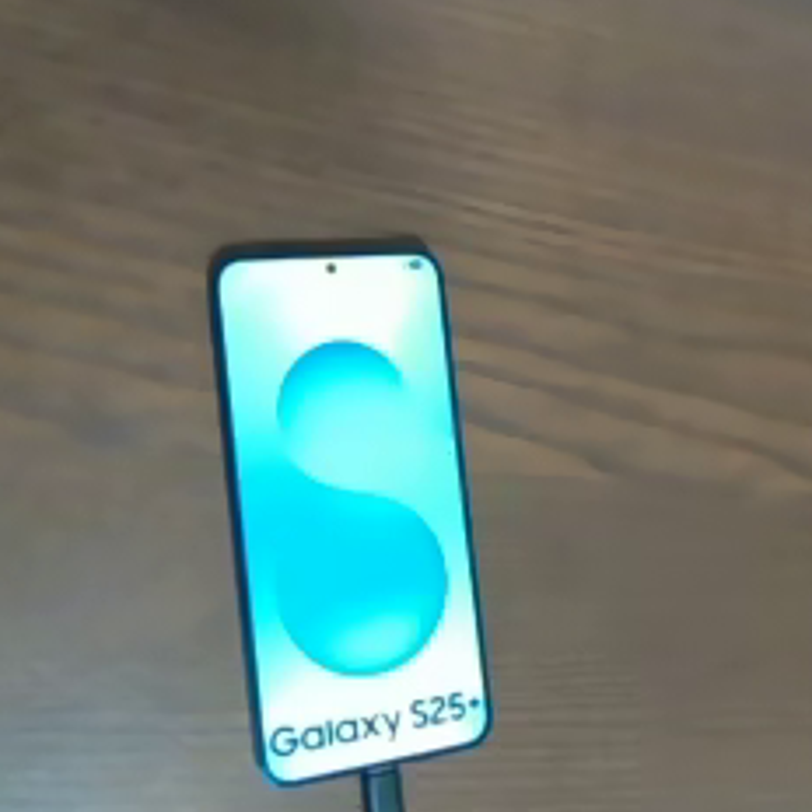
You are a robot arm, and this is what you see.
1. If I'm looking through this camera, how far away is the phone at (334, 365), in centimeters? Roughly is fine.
Around 35 centimeters.
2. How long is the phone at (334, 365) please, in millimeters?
I'd put the phone at (334, 365) at 159 millimeters.
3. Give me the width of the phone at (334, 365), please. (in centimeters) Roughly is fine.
I'd say 7 centimeters.
